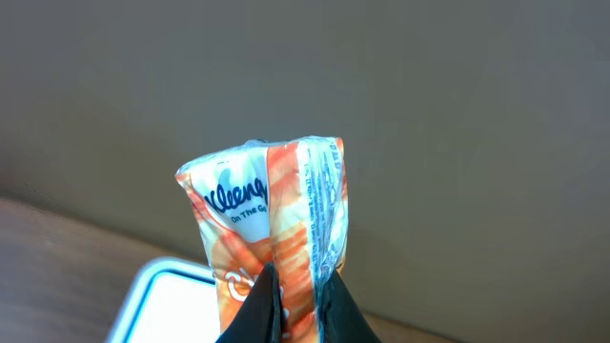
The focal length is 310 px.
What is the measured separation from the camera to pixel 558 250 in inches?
12.84

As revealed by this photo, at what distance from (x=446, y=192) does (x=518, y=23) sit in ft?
0.487

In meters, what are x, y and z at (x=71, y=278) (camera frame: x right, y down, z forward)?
(-0.225, 0.105, 0.298)

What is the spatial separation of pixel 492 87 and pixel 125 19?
0.272 metres

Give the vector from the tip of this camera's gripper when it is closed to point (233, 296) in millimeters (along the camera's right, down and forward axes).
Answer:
(-21, 5, 3)

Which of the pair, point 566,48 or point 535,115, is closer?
point 566,48

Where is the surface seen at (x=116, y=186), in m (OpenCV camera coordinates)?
(-0.192, 0.016, 0.319)

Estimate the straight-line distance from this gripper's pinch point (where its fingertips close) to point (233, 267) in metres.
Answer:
0.022

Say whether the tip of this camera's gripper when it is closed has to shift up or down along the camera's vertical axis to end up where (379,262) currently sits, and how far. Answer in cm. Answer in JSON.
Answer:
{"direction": "down", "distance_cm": 7.2}

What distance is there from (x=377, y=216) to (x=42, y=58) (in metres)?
0.322

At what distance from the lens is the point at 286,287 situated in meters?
0.078

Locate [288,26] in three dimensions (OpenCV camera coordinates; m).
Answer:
(-0.010, -0.100, 0.214)

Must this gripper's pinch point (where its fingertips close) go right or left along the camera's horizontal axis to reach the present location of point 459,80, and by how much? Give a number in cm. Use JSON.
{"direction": "right", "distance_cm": 11.7}

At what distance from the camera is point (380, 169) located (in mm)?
280

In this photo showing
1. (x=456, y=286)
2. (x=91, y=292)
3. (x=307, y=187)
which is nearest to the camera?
(x=307, y=187)

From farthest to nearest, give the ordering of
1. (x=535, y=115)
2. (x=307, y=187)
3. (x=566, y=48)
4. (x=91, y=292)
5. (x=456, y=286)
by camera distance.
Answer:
(x=456, y=286)
(x=91, y=292)
(x=535, y=115)
(x=566, y=48)
(x=307, y=187)

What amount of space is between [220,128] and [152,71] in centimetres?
6.8

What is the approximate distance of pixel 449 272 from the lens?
360mm

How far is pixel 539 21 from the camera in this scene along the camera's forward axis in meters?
0.200

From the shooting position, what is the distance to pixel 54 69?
246 millimetres

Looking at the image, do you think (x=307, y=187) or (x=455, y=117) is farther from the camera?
(x=455, y=117)

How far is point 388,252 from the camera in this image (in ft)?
1.140

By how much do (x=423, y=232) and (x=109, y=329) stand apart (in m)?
0.319

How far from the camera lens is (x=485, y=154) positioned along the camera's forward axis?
0.263 meters

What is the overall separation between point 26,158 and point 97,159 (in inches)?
2.97

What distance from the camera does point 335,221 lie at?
0.089 meters
